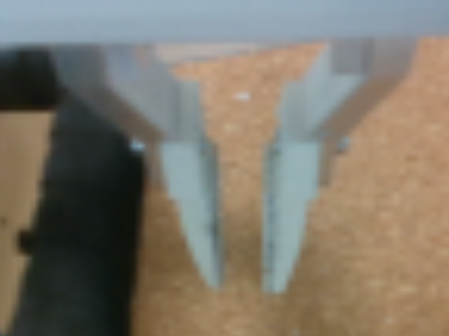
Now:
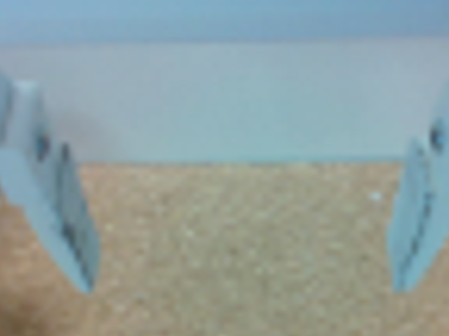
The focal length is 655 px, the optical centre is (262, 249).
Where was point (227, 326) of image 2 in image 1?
hidden
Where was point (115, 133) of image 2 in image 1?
out of view
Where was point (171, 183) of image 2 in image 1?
hidden
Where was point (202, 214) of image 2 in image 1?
hidden
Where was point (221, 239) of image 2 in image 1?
hidden
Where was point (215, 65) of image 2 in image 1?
out of view
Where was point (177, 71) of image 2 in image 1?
out of view
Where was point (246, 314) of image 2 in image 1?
hidden
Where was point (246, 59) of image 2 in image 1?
out of view
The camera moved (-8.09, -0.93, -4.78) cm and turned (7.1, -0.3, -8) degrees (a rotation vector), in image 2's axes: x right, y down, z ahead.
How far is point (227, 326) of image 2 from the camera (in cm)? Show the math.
In image 1: hidden, so can't triangulate
Estimated depth ≈ 41.5 cm
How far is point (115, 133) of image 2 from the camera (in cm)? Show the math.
In image 1: out of view, so can't triangulate
Estimated depth ≈ 52.0 cm
